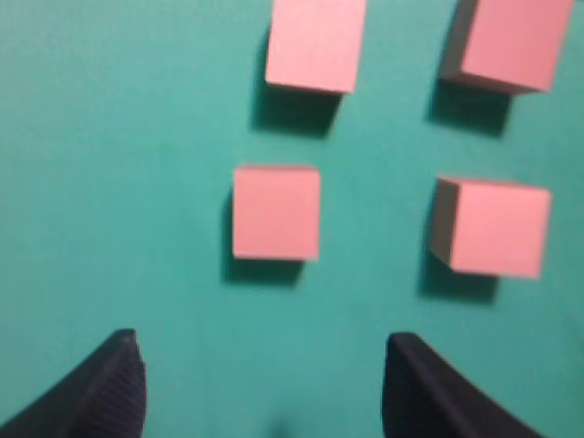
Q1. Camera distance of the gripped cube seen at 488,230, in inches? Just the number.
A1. 7.6

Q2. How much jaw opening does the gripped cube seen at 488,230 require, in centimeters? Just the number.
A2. 3.9

